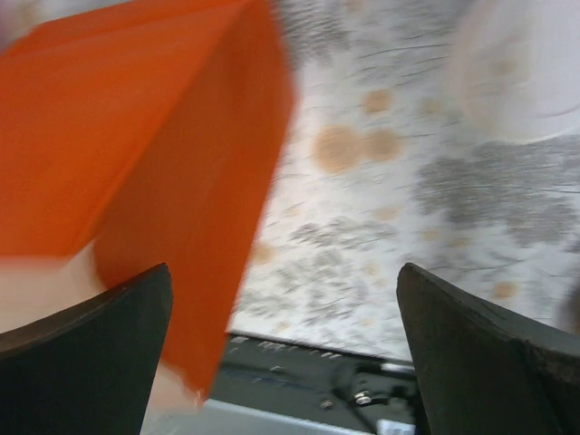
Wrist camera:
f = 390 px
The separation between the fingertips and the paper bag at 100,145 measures 3.3 in.
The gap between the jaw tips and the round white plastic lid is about 7.0 in.
